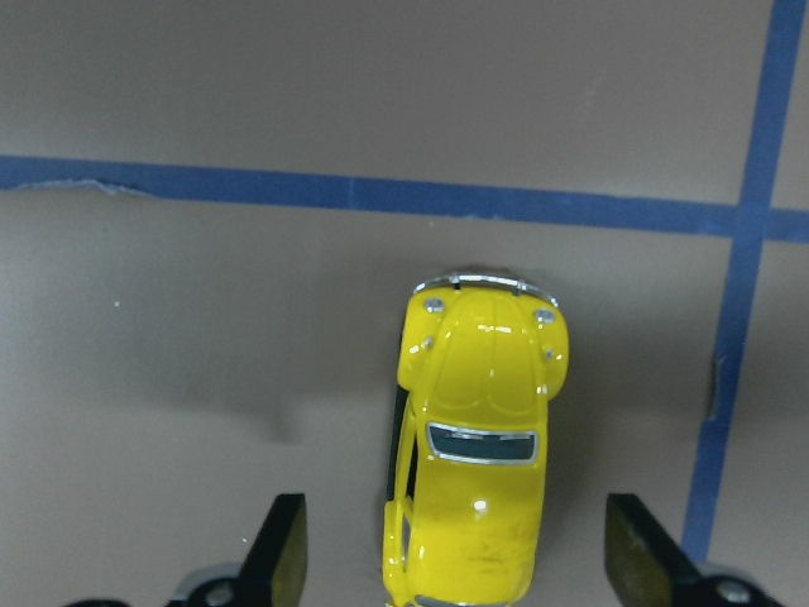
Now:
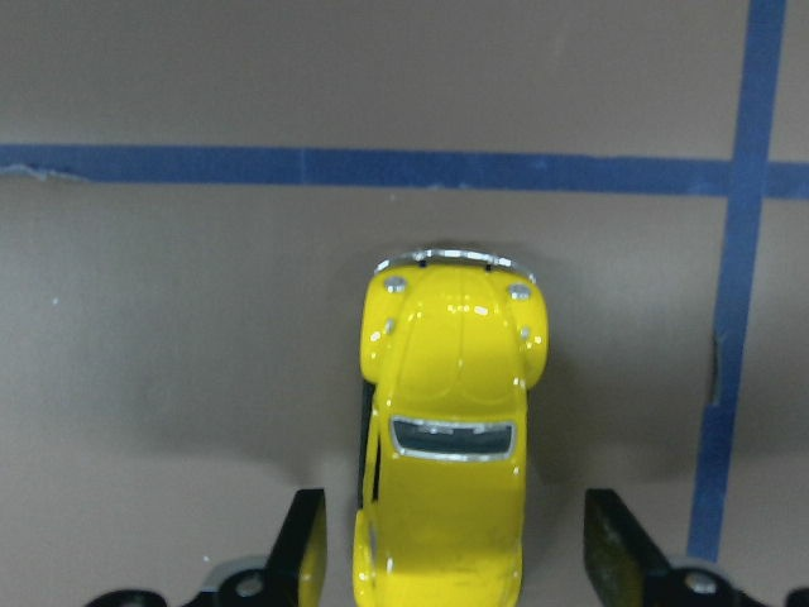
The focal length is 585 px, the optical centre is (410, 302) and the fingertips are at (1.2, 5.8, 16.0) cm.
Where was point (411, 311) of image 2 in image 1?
[448, 330]
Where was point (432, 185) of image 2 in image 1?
[468, 215]
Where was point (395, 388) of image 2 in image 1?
[430, 398]
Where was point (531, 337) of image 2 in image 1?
[554, 355]
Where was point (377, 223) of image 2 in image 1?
[416, 245]
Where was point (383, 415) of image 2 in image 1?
[420, 420]
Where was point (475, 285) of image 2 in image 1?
[506, 308]
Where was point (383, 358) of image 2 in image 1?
[421, 370]
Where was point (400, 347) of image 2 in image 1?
[437, 361]
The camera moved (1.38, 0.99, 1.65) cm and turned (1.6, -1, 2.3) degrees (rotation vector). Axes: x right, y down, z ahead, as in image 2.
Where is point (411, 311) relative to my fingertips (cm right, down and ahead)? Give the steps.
Same point in image 1: (448, 330)
Lens distortion: small
Corrected for the turn = (448, 330) rotated by (-1.6, 1, -2.3) degrees = (460, 345)
Shift in x = 460 − 411 = 49 px
Pixels from centre = 460 − 410 = 50 px
Depth = (focal length × move right − pixels from centre × move ahead) / shift = (585 × 1.38 − 50 × 1.65) / 49 = (807.3 − 82.5) / 49 = 724.8 / 49 = 14.8 cm
Right of the camera = (x − centre x) × depth / focal length = (411 − 410) × 14.8 / 585 = 0.0 cm
Down from the camera = (y − centre y) × depth / focal length = (311 − 302) × 14.8 / 585 = 0.2 cm
From the fingertips = (right, down, depth) − fingertips = (0.0, 0.2, 14.8) − (1.2, 5.8, 16.0) = (-1.2, -5.6, -1.2) cm
Between the fingers? no
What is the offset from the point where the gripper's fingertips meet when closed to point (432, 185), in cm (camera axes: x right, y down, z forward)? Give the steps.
Same point in image 1: (468, 215)
Lens distortion: small
Corrected for the turn = (468, 215) rotated by (-1.6, 1, -2.3) degrees = (475, 229)
Shift in y = 229 − 185 = 44 px
Pixels from centre = 229 − 302 = -73 px
Depth = (focal length × move down − pixels from centre × move ahead) / shift = (585 × 0.99 − (-73) × 1.65) / 44 = (579.15 − (-120.45)) / 44 = 699.6 / 44 = 15.9 cm
Right of the camera = (x − centre x) × depth / focal length = (432 − 410) × 15.9 / 585 = 0.6 cm
Down from the camera = (y − centre y) × depth / focal length = (185 − 302) × 15.9 / 585 = -3.2 cm
From the fingertips = (right, down, depth) − fingertips = (0.6, -3.2, 15.9) − (1.2, 5.8, 16.0) = (-0.6, -9.0, -0.1) cm
Between the fingers? no
